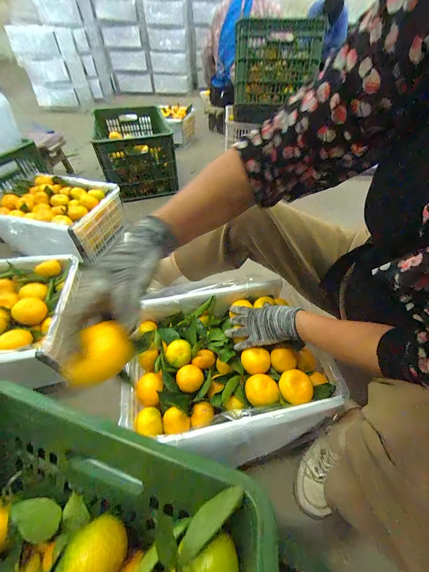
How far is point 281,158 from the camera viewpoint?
0.918ft

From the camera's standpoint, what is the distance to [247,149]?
29.4 cm

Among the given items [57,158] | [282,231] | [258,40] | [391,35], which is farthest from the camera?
[57,158]

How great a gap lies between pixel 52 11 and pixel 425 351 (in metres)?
2.94

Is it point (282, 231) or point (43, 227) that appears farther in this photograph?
point (43, 227)

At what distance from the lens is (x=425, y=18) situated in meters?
0.15

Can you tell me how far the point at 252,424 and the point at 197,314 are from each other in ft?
0.88

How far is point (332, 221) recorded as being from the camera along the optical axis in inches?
18.53

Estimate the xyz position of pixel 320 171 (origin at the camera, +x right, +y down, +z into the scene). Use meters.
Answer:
(0.127, -0.134, 0.269)

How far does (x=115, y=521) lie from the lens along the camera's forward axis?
257 millimetres

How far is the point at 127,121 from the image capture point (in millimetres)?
1269

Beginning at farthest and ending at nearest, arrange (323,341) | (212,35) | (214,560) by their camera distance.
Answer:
(212,35) > (323,341) > (214,560)

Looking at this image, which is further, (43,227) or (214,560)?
(43,227)

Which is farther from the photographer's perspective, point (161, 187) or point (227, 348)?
point (161, 187)

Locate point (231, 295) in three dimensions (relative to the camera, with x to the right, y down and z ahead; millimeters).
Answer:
(45, 25, 579)

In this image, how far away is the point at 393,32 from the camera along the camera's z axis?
0.17 m

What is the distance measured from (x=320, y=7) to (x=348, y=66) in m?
2.58

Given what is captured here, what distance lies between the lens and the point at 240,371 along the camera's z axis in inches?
19.41

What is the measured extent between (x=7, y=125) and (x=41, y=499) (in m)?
1.16

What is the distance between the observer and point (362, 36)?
7.31 inches

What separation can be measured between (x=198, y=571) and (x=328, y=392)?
0.33m

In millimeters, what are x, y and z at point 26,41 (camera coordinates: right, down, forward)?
(-1221, -1596, 1560)

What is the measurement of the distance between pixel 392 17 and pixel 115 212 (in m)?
0.92
